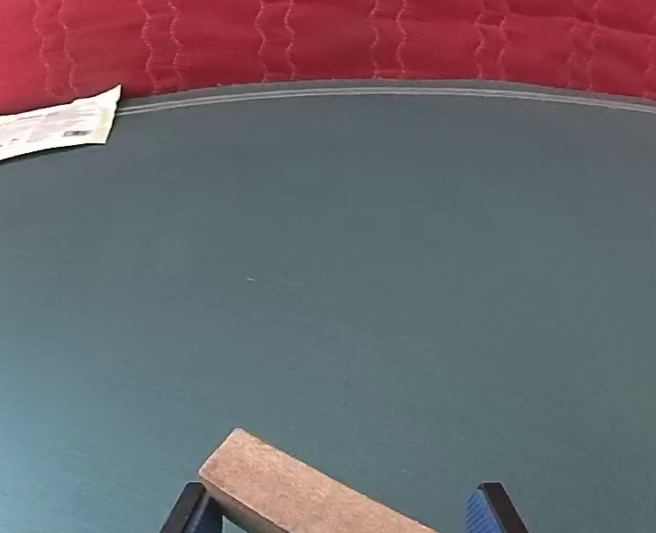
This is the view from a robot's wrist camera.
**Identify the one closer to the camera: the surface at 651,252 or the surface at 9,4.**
The surface at 651,252.

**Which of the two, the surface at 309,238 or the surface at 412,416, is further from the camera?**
The surface at 309,238.

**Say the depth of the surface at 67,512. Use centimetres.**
About 14.5 centimetres.

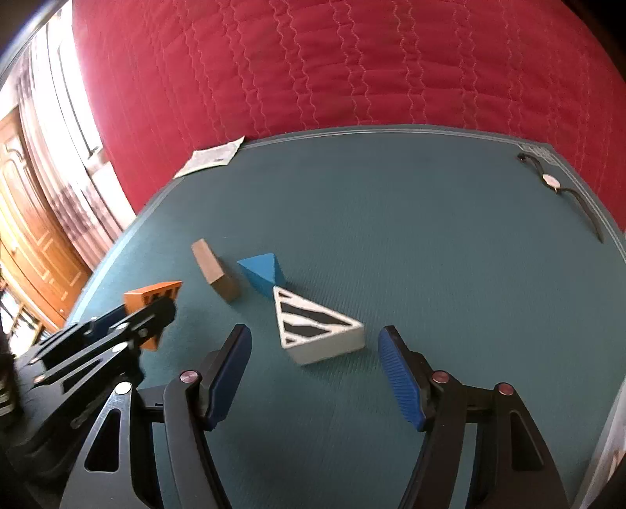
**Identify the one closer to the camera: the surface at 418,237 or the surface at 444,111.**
The surface at 418,237.

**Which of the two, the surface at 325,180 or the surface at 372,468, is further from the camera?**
The surface at 325,180.

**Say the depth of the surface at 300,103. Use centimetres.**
About 36.8 centimetres.

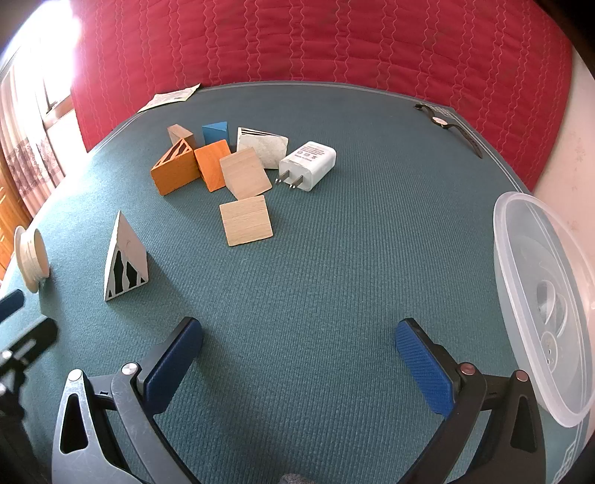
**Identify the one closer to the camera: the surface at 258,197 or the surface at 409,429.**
The surface at 409,429.

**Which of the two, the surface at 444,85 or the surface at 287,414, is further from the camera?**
The surface at 444,85.

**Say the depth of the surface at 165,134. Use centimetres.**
About 26.7 centimetres.

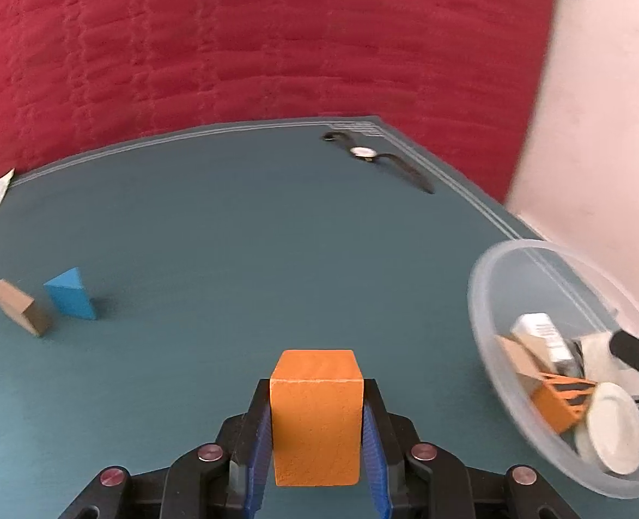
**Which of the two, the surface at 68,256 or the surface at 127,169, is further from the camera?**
The surface at 127,169.

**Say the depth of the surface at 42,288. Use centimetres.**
About 20.3 centimetres.

